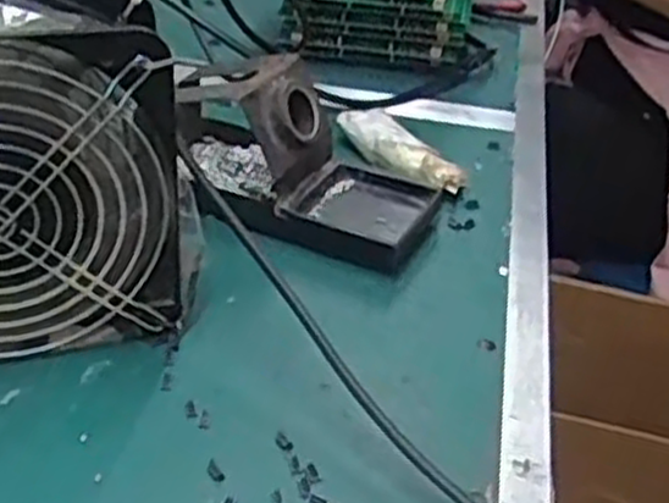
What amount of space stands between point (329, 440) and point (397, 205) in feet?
0.57

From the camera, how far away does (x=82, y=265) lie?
39.8 centimetres

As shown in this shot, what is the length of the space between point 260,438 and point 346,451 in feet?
0.12

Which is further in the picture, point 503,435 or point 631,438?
point 631,438

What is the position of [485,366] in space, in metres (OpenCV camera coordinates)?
(0.069, 0.053, 0.434)

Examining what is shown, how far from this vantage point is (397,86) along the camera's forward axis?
684 mm

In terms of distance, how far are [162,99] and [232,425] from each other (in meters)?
0.14

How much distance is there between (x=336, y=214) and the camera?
1.682ft

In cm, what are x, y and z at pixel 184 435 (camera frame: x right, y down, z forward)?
(-6.2, 7.6, 38.9)

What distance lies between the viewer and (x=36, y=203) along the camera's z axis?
0.38 metres

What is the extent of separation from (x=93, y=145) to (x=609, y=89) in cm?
75.3

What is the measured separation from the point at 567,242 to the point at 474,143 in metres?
0.52

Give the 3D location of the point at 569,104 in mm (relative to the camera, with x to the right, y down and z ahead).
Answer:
(253, -159, 1026)

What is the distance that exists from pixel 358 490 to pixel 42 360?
0.15 meters

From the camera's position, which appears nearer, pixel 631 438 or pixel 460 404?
pixel 460 404

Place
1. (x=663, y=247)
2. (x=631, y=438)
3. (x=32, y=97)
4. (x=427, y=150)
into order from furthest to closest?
1. (x=631, y=438)
2. (x=663, y=247)
3. (x=427, y=150)
4. (x=32, y=97)

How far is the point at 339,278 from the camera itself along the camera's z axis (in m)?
0.49

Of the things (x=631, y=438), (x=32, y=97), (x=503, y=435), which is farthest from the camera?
(x=631, y=438)

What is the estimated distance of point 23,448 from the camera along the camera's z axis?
0.38 metres

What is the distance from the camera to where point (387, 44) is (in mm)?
688

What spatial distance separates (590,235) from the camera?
3.517 ft

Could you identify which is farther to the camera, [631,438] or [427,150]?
[631,438]

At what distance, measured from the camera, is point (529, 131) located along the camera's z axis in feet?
2.08
